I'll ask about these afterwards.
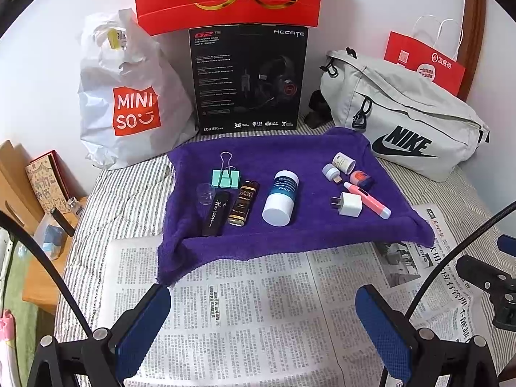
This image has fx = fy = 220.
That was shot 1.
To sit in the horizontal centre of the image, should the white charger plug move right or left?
left
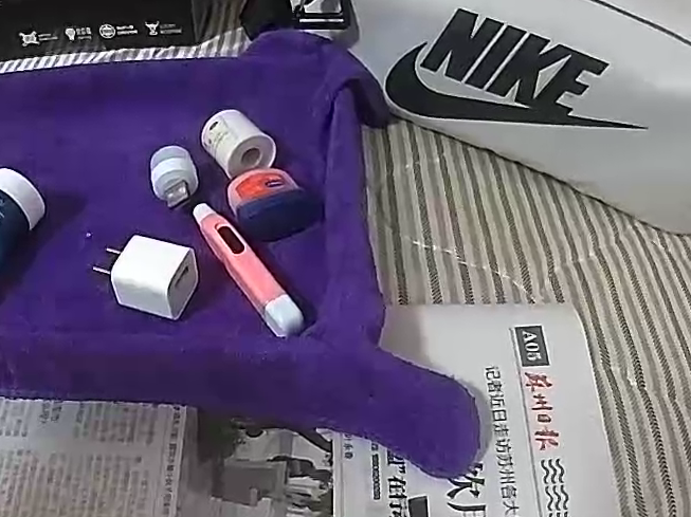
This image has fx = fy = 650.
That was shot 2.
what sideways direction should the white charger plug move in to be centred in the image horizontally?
right
